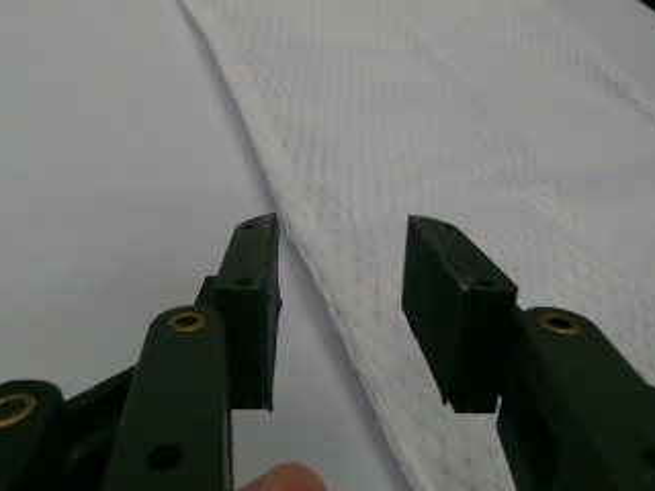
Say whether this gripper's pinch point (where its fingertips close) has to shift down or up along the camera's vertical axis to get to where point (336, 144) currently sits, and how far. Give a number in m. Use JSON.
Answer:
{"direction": "up", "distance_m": 0.050}

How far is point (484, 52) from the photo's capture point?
0.31 meters

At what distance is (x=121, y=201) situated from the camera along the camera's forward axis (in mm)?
160

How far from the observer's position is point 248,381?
81 mm

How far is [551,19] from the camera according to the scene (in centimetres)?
37.4

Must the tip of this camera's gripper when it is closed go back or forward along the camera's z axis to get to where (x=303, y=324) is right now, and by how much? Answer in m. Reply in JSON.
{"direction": "forward", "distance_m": 0.039}

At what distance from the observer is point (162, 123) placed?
7.46 inches

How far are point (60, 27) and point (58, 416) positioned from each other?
0.22 meters

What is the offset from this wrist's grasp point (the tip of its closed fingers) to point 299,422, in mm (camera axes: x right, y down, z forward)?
(-11, 51, 20)

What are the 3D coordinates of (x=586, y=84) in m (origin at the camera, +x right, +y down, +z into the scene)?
(0.179, -0.112, 0.318)

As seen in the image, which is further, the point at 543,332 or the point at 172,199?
the point at 172,199

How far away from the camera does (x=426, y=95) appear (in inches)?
10.10

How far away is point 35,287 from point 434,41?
0.899ft

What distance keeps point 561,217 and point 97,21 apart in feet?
0.83

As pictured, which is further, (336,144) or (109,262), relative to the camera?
(336,144)

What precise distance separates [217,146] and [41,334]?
0.334 ft

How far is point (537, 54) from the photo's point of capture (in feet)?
1.08

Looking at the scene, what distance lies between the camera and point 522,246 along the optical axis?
201mm

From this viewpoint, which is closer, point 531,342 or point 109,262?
point 531,342

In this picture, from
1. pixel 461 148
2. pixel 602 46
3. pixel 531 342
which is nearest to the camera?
pixel 531 342

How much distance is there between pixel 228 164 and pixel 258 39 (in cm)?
10.2

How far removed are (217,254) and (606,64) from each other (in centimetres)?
34.3

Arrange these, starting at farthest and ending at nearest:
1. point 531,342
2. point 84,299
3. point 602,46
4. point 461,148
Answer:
1. point 602,46
2. point 461,148
3. point 84,299
4. point 531,342

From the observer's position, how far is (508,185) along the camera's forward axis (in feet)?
0.74

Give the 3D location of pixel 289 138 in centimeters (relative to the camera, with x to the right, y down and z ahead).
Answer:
(-1.8, -5.0, 20.5)

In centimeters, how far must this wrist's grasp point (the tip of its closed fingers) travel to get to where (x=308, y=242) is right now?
6.1

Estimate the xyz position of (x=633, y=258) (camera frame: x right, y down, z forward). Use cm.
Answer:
(14.4, 0.6, 21.7)
